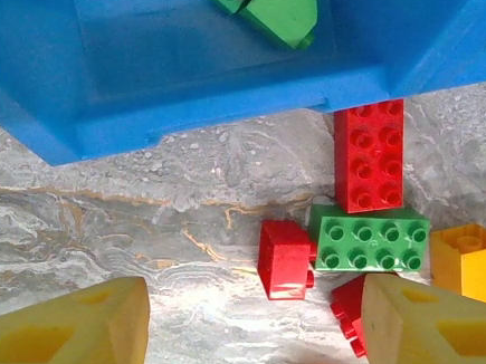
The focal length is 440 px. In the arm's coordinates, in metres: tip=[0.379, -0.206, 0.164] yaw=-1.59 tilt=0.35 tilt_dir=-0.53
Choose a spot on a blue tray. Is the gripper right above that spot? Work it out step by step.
Blue tray: pixel (164, 107)
Spot straight below the gripper: (206, 163)
Offset right in the image: about -0.020 m
Offset up in the image: about 0.035 m
Image right, in the arm's axes = (cos(yaw), sin(yaw)) = (cos(-1.59), sin(-1.59)) = (-0.019, -1.000)
Image up, in the arm's axes = (-sin(yaw), cos(yaw)) = (1.000, -0.019)
Move = offset right * image right + offset up * image up = -0.020 * (-0.019, -1.000) + 0.035 * (1.000, -0.019) = (0.035, 0.019) m
New position = tip + move = (0.379, -0.206) + (0.035, 0.019) = (0.414, -0.187) m
Length of the move = sqrt(0.035^2 + 0.019^2) = 0.040 m
Lined up (within 0.02 m)? 0.040 >= 0.02, so no
